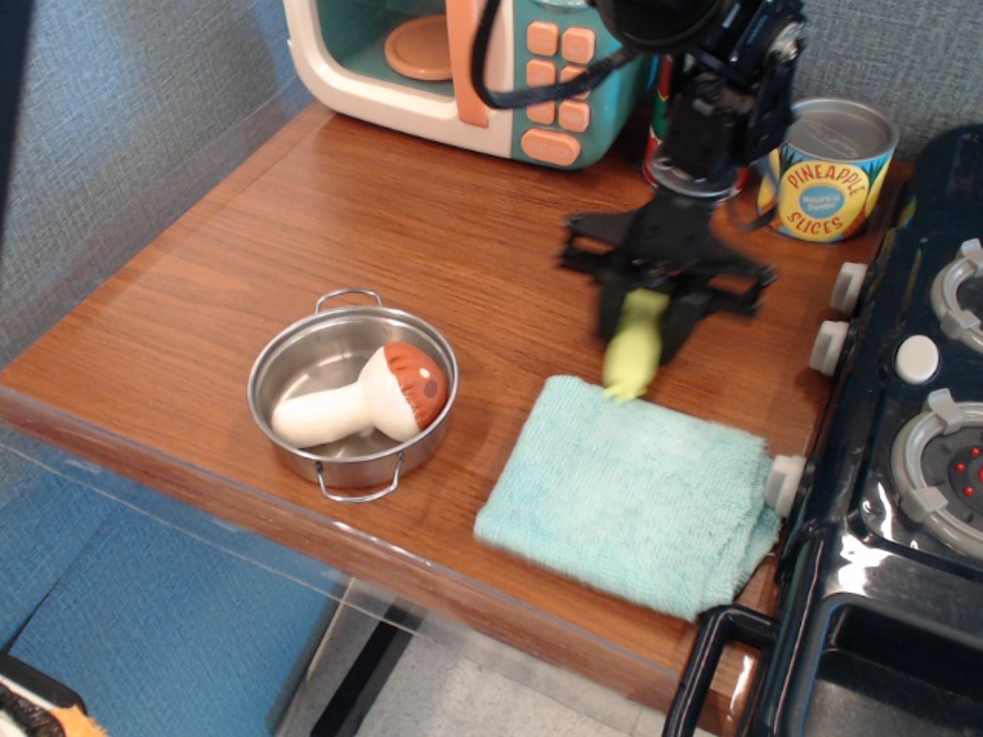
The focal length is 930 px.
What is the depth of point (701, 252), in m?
0.444
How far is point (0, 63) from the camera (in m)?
0.141
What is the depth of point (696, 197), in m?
0.401
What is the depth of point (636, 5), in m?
0.287
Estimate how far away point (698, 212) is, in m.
0.416
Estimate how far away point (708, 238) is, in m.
0.453
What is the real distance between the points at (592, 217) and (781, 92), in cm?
10.9
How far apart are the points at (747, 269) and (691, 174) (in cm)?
6.3
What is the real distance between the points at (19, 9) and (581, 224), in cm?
32.7
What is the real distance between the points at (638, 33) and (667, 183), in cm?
11.0
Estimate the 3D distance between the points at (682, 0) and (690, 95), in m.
0.097
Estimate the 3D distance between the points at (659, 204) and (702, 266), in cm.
3.9
